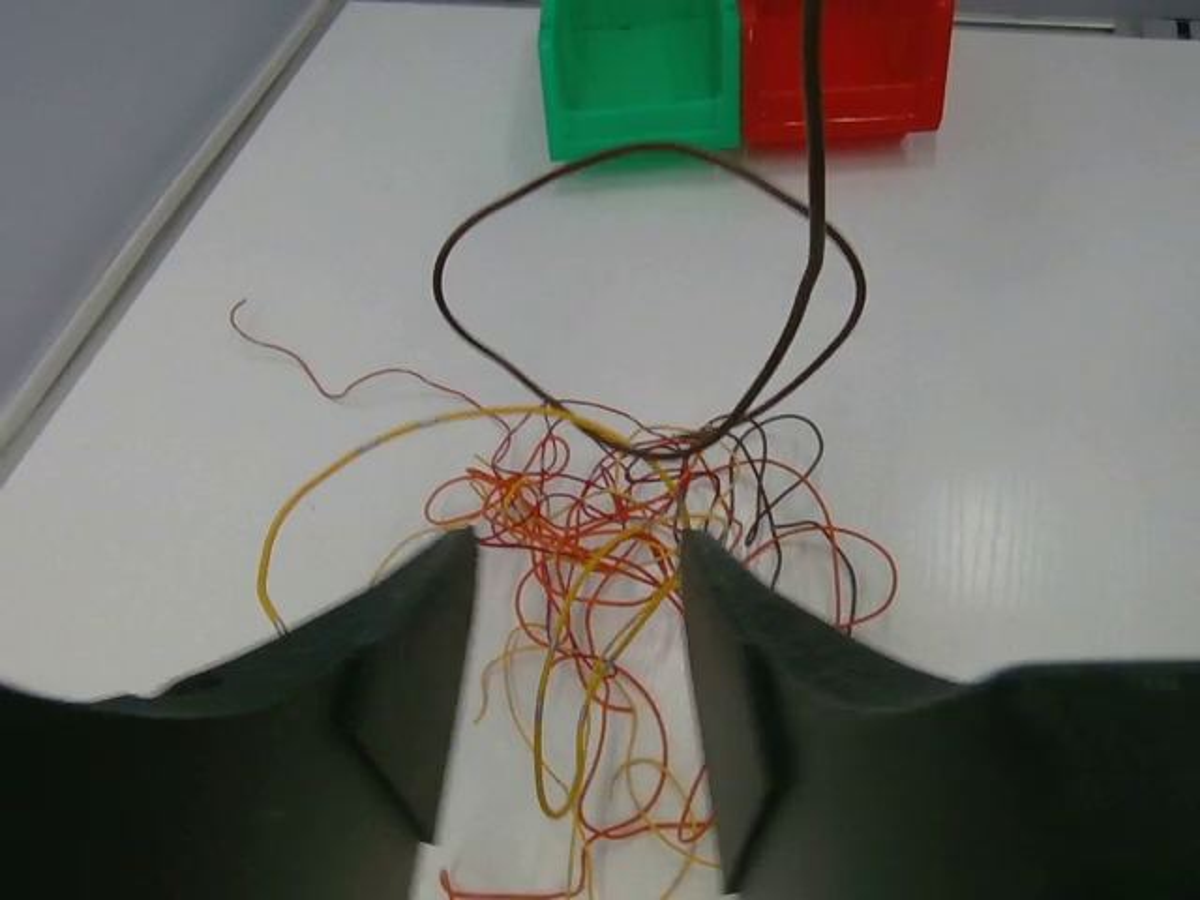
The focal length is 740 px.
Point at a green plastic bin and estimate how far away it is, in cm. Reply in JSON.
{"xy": [634, 70], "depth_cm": 53.7}
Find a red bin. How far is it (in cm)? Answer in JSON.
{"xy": [885, 47], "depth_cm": 50.2}
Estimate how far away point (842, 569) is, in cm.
34.5
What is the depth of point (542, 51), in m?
0.446
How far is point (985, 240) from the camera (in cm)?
43.0
